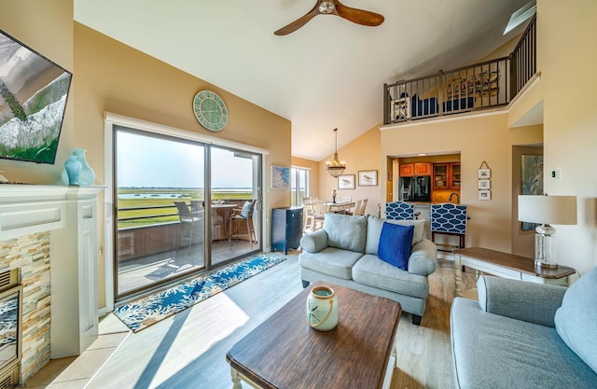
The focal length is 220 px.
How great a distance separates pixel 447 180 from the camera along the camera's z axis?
6.39 m

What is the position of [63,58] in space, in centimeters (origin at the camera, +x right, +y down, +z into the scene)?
(-183, -106, 172)

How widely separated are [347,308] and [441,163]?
251 inches

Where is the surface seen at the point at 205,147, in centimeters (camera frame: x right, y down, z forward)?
(-141, -71, 334)

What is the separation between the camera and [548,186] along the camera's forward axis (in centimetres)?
246

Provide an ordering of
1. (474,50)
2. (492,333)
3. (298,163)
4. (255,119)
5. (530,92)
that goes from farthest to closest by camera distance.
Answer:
(298,163)
(474,50)
(255,119)
(530,92)
(492,333)

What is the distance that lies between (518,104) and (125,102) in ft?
17.4

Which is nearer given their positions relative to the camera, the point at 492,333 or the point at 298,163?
the point at 492,333

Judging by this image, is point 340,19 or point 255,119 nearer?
point 340,19

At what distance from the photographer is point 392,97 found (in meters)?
5.61

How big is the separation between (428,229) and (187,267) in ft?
14.6

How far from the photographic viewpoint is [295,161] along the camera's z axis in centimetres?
716

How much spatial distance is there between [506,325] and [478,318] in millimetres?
132

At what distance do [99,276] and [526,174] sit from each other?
6.34m

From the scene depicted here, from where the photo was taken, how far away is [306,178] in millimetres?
8023

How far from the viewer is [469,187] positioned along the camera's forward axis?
4039 millimetres

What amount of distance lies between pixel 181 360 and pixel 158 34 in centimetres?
318

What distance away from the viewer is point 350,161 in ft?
25.3

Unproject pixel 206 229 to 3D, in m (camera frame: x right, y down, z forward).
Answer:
(-1.39, 0.54, 3.34)

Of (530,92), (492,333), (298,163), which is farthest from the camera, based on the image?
(298,163)

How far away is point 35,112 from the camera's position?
1466 millimetres

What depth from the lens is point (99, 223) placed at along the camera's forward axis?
2.30 m

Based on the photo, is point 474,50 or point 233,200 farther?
point 474,50
